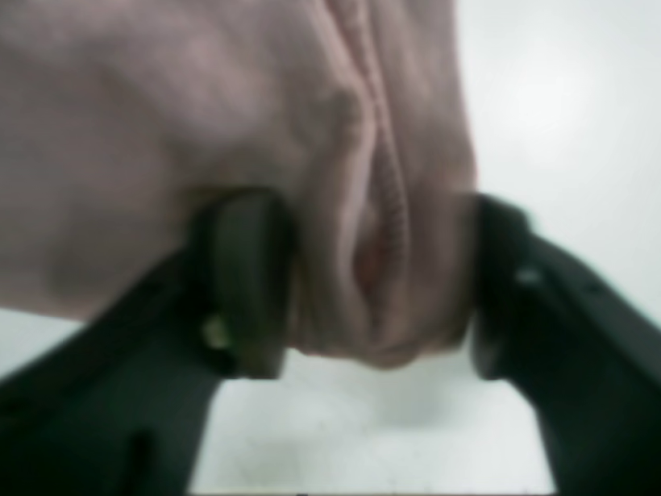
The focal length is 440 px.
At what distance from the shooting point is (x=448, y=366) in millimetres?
124

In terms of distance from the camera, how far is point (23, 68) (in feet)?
0.322

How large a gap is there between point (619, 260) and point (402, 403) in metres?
0.072

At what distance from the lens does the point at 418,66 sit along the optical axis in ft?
0.292

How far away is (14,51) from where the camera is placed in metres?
0.097

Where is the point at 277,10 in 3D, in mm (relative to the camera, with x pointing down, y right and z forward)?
(-48, -10, 90)

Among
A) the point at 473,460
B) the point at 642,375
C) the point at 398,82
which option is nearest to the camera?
the point at 642,375

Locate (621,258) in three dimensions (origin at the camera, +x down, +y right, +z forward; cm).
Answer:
(0.3, 7.7, 10.9)

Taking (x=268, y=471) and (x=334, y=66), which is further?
(x=268, y=471)

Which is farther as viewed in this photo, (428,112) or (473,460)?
(473,460)

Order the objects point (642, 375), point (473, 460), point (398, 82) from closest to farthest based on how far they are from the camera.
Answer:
point (642, 375) < point (398, 82) < point (473, 460)

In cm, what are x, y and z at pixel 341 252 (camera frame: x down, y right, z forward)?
(0.1, 0.3, 9.3)

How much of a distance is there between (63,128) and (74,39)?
0.063 ft

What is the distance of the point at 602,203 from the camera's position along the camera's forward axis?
106 mm

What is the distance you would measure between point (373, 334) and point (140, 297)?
4.5cm

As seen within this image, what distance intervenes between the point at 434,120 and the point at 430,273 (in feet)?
0.106

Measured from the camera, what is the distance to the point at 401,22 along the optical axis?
3.42 inches

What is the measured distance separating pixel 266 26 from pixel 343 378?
0.093 meters

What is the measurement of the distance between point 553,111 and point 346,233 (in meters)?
0.059

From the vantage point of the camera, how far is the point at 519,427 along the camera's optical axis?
128 millimetres

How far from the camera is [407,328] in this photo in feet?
0.301

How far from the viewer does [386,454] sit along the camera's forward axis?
13.6 cm

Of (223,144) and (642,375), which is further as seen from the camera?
(223,144)
